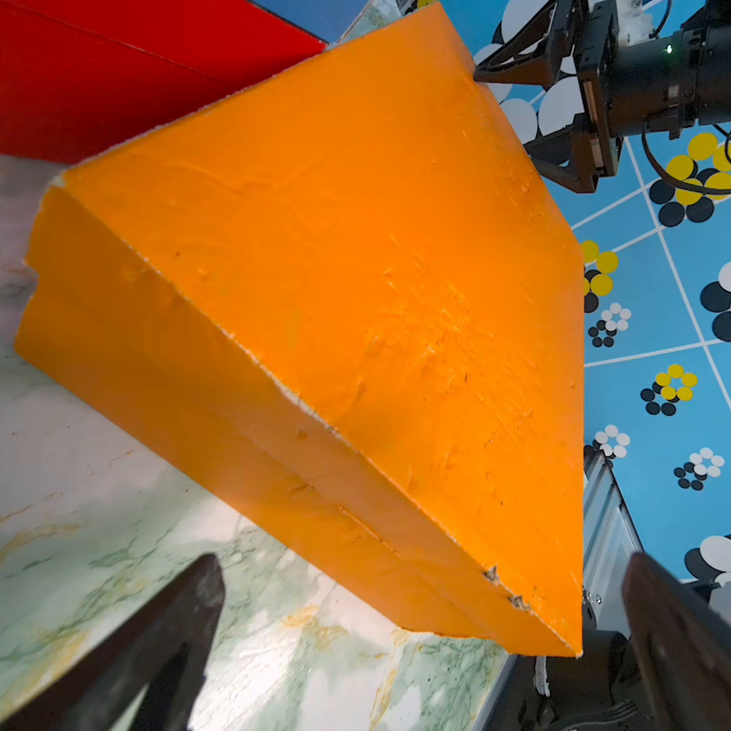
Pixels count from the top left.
Is the orange shoebox @ (349, 284) less than 3 inches from the gripper's fingertips? (Y/N) Answer: N.
